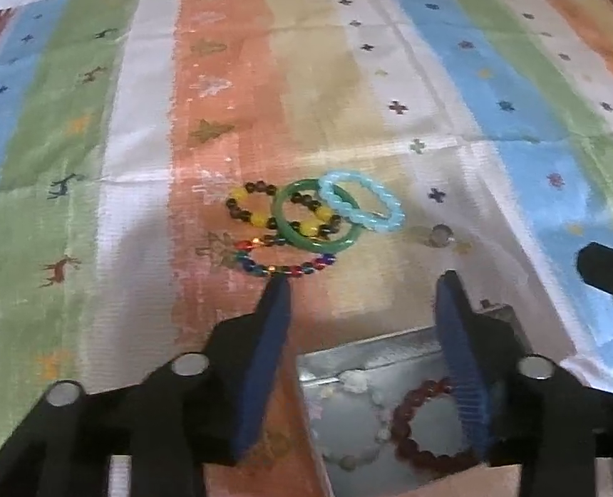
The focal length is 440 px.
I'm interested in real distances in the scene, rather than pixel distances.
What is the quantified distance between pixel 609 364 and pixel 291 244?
0.935ft

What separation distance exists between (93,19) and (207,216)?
0.375 meters

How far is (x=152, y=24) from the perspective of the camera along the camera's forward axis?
484 millimetres

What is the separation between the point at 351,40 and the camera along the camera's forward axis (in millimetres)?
495

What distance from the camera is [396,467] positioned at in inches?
10.22

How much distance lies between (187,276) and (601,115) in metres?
0.537

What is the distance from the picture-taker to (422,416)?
277 millimetres

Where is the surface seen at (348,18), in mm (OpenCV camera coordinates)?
(50, -303, 522)

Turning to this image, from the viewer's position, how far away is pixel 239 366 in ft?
0.280

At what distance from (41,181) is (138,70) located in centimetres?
17.2

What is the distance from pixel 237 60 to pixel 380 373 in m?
0.365

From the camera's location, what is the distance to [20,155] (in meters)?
0.368

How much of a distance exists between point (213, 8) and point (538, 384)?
0.584 metres

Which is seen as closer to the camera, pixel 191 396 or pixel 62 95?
pixel 191 396

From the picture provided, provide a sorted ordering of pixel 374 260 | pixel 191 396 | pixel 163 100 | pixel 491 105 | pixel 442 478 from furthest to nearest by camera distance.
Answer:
pixel 491 105, pixel 163 100, pixel 374 260, pixel 442 478, pixel 191 396

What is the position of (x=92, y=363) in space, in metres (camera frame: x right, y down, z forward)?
(-0.153, 0.086, 0.279)

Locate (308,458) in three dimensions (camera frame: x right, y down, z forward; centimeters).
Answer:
(-0.2, 13.7, 26.2)

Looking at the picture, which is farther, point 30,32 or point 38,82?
point 30,32

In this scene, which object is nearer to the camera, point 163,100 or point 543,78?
point 163,100

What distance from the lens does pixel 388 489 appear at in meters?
0.251

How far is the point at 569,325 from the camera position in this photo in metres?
0.308

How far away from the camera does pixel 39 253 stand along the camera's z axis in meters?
0.320

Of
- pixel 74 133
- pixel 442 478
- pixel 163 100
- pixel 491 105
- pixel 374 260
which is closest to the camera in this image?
pixel 442 478
